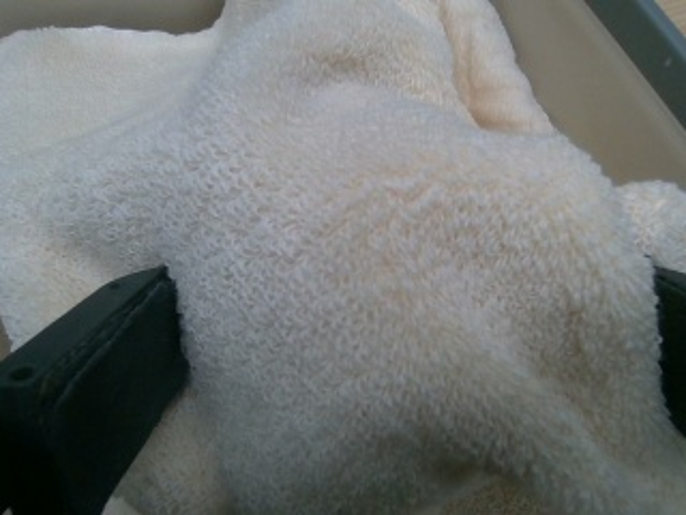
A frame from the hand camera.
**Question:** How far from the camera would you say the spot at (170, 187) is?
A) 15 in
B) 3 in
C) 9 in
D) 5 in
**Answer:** B

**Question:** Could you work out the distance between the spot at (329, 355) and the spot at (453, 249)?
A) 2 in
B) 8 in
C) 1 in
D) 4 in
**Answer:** C

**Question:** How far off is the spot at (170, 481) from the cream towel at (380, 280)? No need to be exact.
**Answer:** 2 in

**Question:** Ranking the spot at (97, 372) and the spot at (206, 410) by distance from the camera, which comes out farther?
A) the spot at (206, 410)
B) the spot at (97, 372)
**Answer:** A

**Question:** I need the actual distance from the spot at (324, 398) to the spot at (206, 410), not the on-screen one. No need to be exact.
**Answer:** 1 in

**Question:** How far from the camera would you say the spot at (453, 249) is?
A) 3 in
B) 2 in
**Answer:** A

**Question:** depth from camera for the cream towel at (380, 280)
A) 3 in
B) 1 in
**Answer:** A

